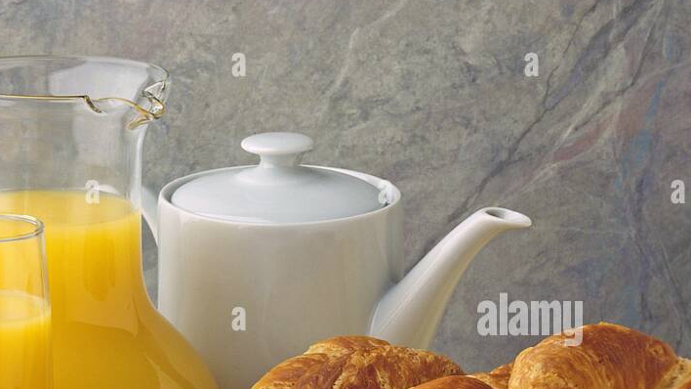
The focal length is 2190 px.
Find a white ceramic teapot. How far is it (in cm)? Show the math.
Position in the image: (297, 259)
Edges: (160, 267), (529, 221)
Apparent size = √((529 − 160)² + (267 − 221)²) = 372 px
Real size ≈ 18.0 cm
Distance = focal length × real size ÷ apparent size = 2190 × 18.0 ÷ 372 = 106.0 cm
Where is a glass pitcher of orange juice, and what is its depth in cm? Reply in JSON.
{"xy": [95, 337], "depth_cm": 99.5}
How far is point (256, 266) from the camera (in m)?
1.047
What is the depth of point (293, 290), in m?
1.050
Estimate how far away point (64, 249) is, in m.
0.982
